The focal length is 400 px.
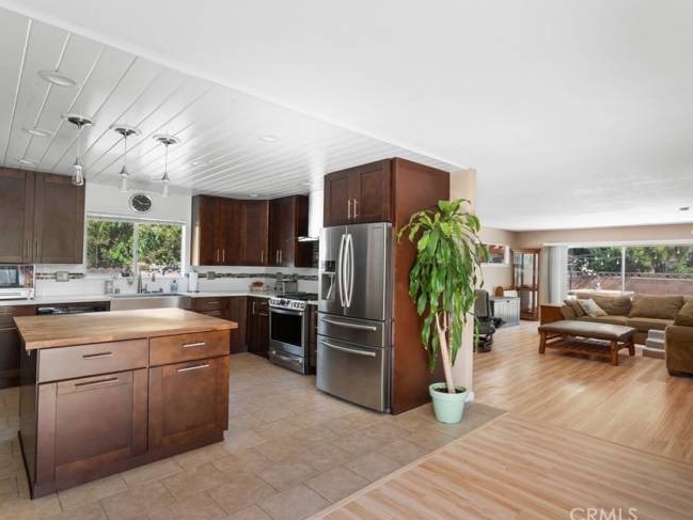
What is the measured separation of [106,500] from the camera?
2.24 metres

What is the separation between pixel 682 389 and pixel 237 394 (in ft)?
16.1

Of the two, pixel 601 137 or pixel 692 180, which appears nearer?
pixel 601 137

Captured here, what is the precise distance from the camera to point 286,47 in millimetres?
1997

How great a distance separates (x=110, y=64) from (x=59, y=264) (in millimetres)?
3807

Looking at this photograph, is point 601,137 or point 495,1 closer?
point 495,1

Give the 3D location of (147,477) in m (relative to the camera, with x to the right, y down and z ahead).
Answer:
(-1.20, 1.32, 2.48)

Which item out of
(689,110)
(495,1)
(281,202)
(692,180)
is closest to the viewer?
(495,1)

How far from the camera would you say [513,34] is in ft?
5.92

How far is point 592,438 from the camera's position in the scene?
10.2 ft

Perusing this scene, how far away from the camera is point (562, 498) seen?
89.8 inches

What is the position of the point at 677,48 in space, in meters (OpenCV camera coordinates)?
(1.56, -1.00, 1.86)

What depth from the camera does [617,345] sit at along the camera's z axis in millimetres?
5693

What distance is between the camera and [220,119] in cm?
294

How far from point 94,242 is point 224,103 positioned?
155 inches

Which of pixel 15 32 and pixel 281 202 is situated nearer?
pixel 15 32

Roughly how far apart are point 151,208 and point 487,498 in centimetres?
559

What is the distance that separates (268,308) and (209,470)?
3132 mm

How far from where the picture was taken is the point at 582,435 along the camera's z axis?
3164 millimetres

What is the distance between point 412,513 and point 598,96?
2.65m

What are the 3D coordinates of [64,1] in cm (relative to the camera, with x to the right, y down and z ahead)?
(-117, -108, 171)

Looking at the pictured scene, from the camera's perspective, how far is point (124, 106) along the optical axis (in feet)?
8.95

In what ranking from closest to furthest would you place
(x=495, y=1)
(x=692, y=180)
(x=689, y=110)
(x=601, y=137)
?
(x=495, y=1), (x=689, y=110), (x=601, y=137), (x=692, y=180)
